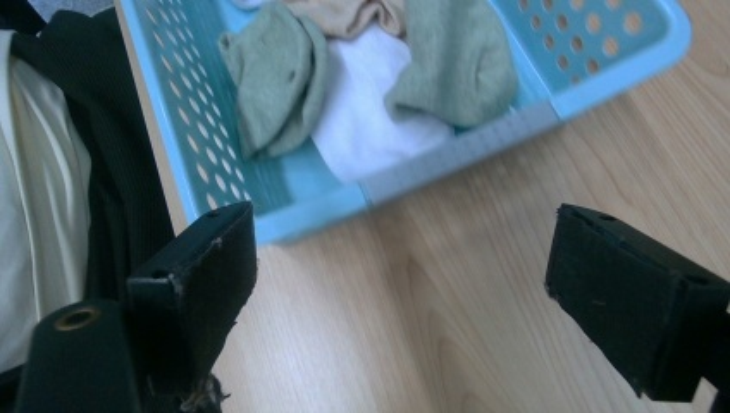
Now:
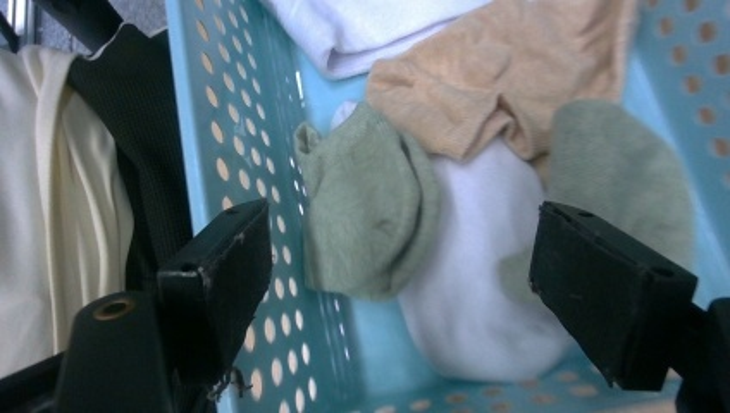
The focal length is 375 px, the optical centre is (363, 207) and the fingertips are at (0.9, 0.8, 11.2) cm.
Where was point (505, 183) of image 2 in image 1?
[384, 52]
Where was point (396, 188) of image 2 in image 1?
[297, 50]
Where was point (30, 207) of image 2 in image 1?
out of view
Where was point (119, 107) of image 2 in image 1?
[65, 65]
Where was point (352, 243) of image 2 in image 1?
[272, 102]
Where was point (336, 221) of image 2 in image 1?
[258, 92]
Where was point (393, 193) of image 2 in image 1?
[295, 54]
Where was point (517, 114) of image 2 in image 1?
[383, 1]
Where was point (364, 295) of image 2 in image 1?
[287, 145]
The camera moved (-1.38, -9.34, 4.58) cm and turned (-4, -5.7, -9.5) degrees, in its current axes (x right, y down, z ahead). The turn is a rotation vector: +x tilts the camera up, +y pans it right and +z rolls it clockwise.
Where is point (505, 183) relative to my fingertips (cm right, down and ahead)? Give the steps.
Match in image 1: (384, 52)
Lens distortion: small
With the camera's turn undone = (384, 52) rotated by (4, 5.7, 9.5) degrees = (452, 27)
Disparity in y = 27 − 183 = -156 px
Pixels from centre = 27 − 207 = -180 px
Depth = (focal length × move down − pixels from centre × move ahead) ÷ disparity = (375 × (-9.34) − (-180) × 4.58) ÷ (-156) = (-3502.5 − (-824.4)) ÷ (-156) = -2678.1 ÷ (-156) = 17.2 cm
Right of the camera = (x − centre x) × depth ÷ focal length = (505 − 363) × 17.2 ÷ 375 = 6.5 cm
Down from the camera = (y − centre y) × depth ÷ focal length = (183 − 207) × 17.2 ÷ 375 = -1.1 cm
Offset = (right, down, depth) − fingertips = (6.5, -1.1, 17.2) − (0.9, 0.8, 11.2) = (5.6, -1.9, 6.0) cm
Between the fingers? no
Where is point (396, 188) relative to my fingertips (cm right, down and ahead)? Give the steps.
Match in image 1: (297, 50)
Lens distortion: small
With the camera's turn undone = (297, 50) rotated by (4, 5.7, 9.5) degrees = (363, 14)
Disparity in y = 14 − 188 = -174 px
Pixels from centre = 14 − 207 = -193 px
Depth = (focal length × move down − pixels from centre × move ahead) ÷ disparity = (375 × (-9.34) − (-193) × 4.58) ÷ (-174) = (-3502.5 − (-883.94)) ÷ (-174) = -2618.56 ÷ (-174) = 15.0 cm
Right of the camera = (x − centre x) × depth ÷ focal length = (396 − 363) × 15.0 ÷ 375 = 1.3 cm
Down from the camera = (y − centre y) × depth ÷ focal length = (188 − 207) × 15.0 ÷ 375 = -0.8 cm
Offset = (right, down, depth) − fingertips = (1.3, -0.8, 15.0) − (0.9, 0.8, 11.2) = (0.4, -1.6, 3.8) cm
Between the fingers? no
